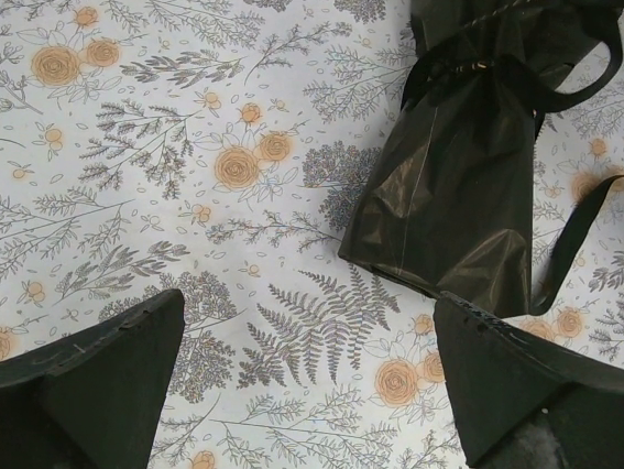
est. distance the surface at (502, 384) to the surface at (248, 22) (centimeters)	42
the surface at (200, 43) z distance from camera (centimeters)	41
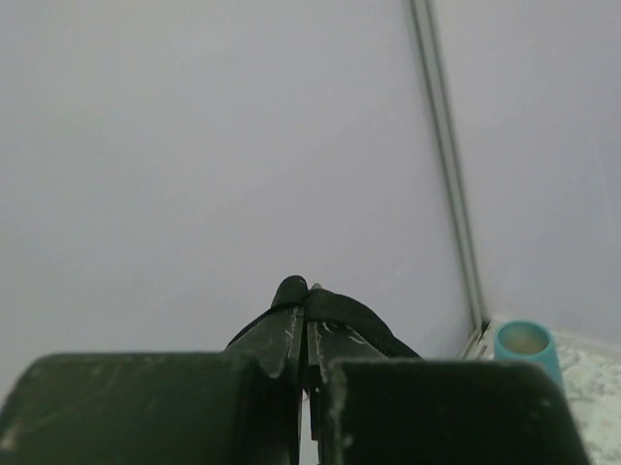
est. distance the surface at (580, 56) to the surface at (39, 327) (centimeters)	66
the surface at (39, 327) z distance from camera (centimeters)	28
